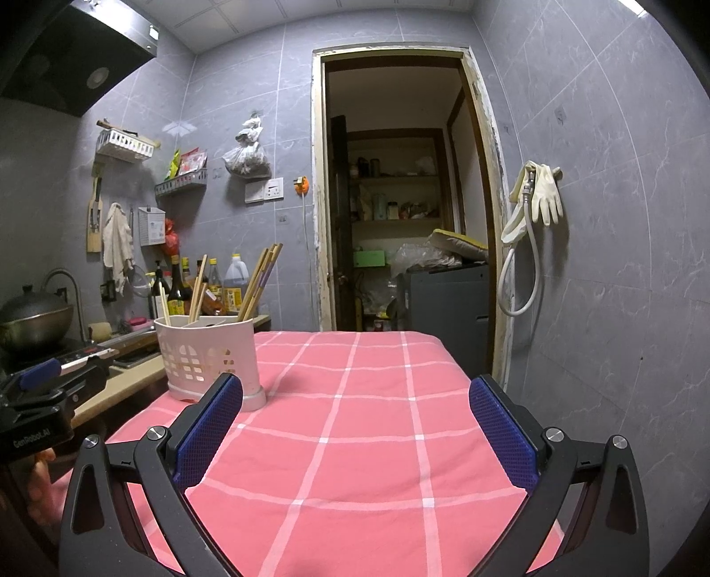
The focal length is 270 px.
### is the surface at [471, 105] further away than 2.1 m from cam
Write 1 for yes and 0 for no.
0

